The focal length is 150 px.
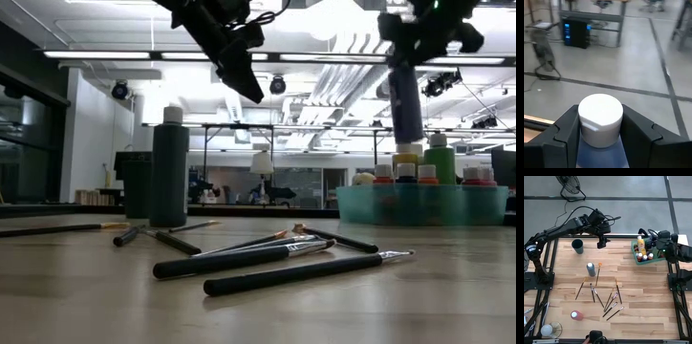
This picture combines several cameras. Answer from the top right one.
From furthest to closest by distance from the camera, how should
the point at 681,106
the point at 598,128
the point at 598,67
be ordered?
the point at 598,67 → the point at 681,106 → the point at 598,128

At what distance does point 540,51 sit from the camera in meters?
1.794

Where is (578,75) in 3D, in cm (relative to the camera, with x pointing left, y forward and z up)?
(41.8, 208.5, 11.5)

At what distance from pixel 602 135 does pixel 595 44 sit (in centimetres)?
299.4

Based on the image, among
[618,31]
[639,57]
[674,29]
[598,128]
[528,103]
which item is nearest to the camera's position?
[598,128]

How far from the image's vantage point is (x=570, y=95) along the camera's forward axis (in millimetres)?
1753

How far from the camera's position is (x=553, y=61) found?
1767 mm

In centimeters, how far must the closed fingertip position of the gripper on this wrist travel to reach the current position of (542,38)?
184.5

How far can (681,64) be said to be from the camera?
8.731 ft

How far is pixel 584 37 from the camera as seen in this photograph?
2.652 m

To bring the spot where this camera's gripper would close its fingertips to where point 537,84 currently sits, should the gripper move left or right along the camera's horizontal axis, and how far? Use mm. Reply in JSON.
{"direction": "left", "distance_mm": 909}

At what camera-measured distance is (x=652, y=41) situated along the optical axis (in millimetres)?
3342

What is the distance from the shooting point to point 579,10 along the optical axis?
276.4 centimetres

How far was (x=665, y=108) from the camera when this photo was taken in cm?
176.8

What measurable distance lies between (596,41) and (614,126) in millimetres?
3030

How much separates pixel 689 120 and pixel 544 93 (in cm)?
160.6

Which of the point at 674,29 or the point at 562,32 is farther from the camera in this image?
the point at 674,29

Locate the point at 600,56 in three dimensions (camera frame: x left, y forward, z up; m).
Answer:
(0.140, 2.599, 0.467)

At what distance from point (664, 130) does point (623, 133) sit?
1.16 inches

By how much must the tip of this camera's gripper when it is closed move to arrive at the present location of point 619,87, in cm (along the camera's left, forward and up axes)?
(-14.9, 187.7, -2.6)

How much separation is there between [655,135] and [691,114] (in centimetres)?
190.8

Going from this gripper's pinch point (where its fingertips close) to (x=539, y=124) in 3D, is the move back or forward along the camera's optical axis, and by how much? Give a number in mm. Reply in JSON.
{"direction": "forward", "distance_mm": 298}

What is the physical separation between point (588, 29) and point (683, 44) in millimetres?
1851

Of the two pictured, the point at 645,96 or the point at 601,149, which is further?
the point at 645,96

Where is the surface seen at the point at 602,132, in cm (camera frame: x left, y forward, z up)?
(0.3, 8.5, -2.7)

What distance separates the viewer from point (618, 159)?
0.097 m

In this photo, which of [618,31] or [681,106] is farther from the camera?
[618,31]
